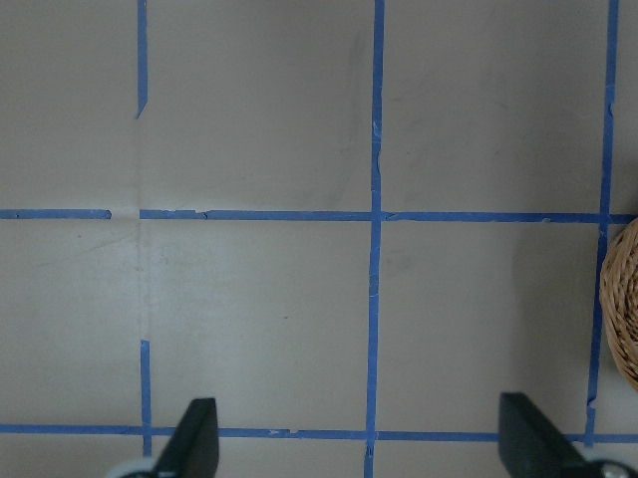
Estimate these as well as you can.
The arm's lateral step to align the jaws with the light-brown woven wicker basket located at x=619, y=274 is twenty-five centimetres right.
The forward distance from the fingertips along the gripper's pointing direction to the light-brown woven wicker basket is twenty-five centimetres.
